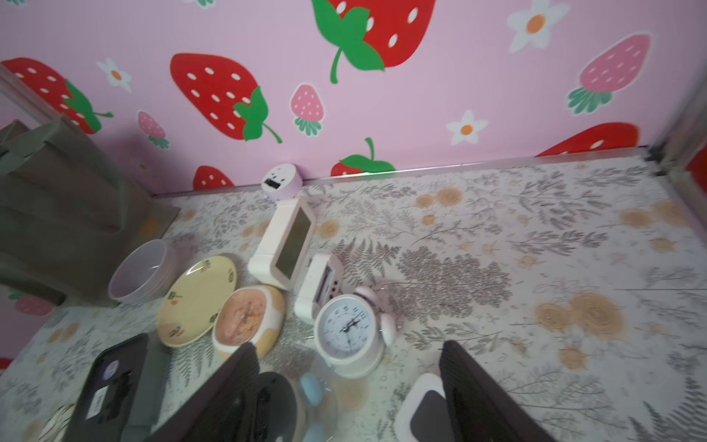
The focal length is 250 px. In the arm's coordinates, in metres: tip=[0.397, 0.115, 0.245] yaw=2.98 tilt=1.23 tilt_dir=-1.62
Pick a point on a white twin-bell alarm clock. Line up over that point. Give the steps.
White twin-bell alarm clock: at (346, 332)
Where the gripper would land: (412, 421)
Offset right in the picture ≈ -0.063 m
Offset up in the picture ≈ 0.078 m
Picture right, in the arm's axes = (cos(yaw), sin(yaw)) = (cos(2.98), sin(2.98)) = (-0.987, 0.161)
Picture up, in the arm's axes = (-sin(yaw), cos(yaw)) = (-0.161, -0.987)
Move = offset right · picture right + offset up · picture up = -0.063 · (-0.987, 0.161) + 0.078 · (-0.161, -0.987) = (0.050, -0.087) m
Target = tip + move = (0.397, 0.115) + (0.050, -0.087) = (0.447, 0.028) m
Length of the move = √(0.050² + (-0.087)²) = 0.100 m
Lined up already (within 0.02 m)? 0.100 ≥ 0.02, so no
